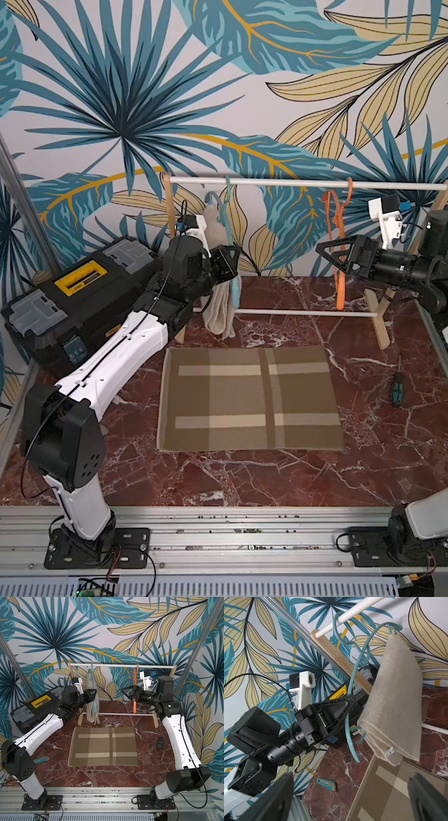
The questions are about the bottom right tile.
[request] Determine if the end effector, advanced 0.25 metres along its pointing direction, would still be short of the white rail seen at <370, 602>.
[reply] no
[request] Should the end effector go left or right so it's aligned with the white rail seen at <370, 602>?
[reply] right
